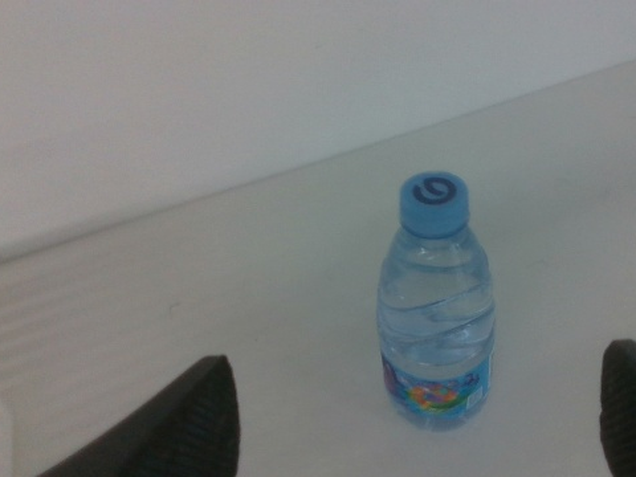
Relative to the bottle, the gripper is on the left.
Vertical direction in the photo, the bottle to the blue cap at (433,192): up.
